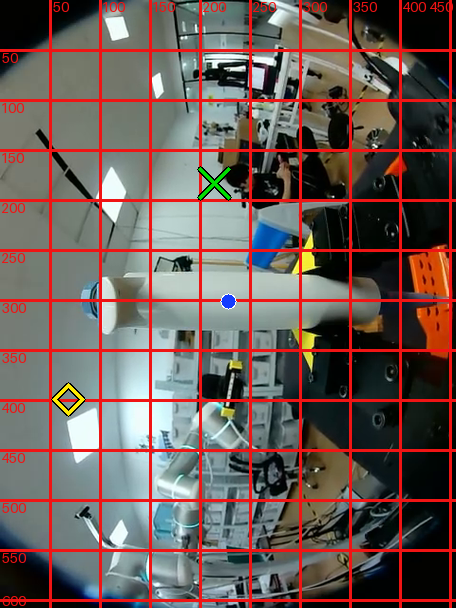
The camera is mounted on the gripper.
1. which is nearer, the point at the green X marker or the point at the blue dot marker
the point at the blue dot marker
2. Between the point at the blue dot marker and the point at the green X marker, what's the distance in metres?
3.70 m
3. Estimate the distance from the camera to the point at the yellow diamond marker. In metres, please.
1.43 m
